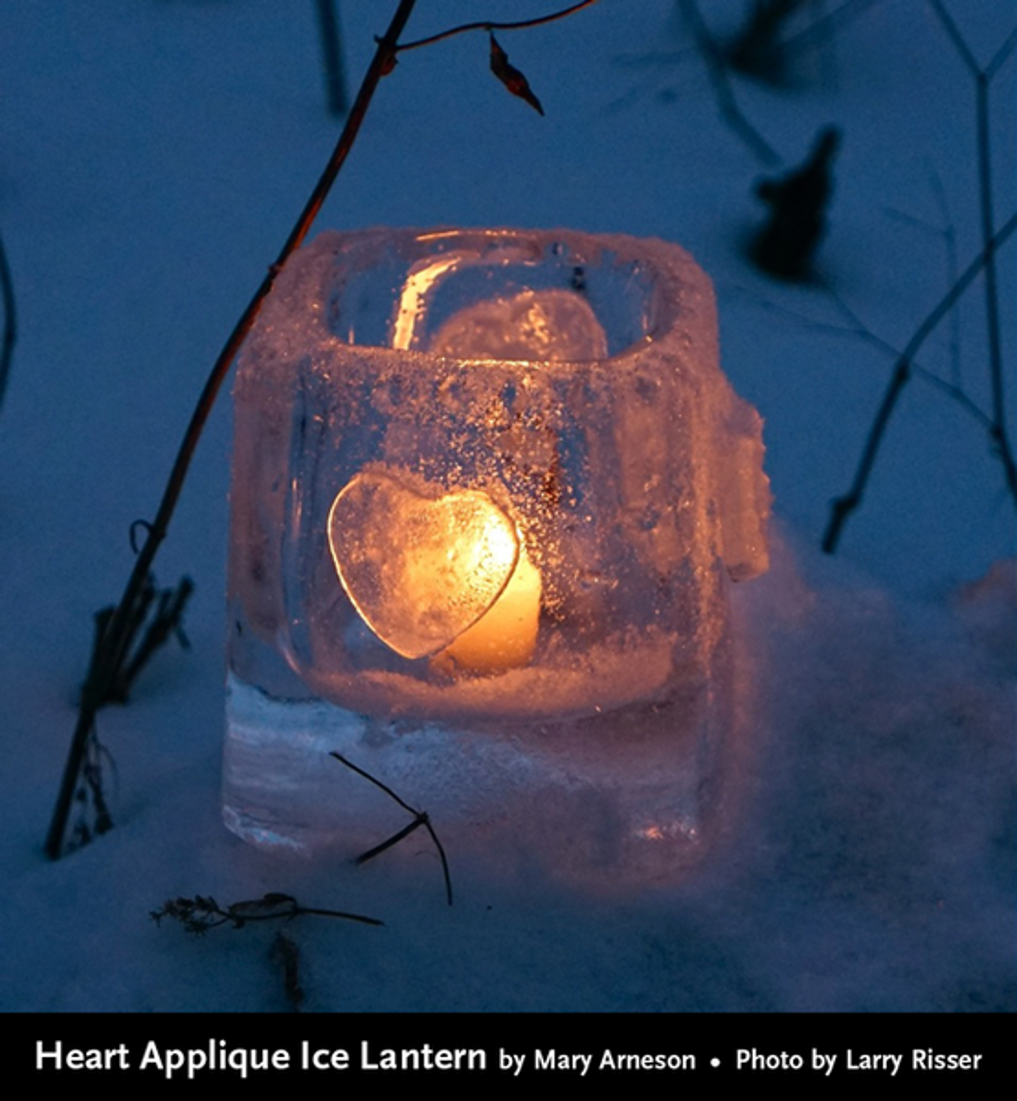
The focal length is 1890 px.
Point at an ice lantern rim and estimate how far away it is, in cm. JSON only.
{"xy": [366, 248], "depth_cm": 78.2}
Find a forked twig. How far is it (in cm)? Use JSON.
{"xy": [245, 912], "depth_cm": 71.5}
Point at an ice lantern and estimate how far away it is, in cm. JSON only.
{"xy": [489, 549], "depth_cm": 71.6}
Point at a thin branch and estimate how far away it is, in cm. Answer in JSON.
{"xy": [896, 388], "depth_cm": 97.5}
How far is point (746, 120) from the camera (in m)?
1.223
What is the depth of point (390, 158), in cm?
117.4
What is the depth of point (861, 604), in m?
0.882
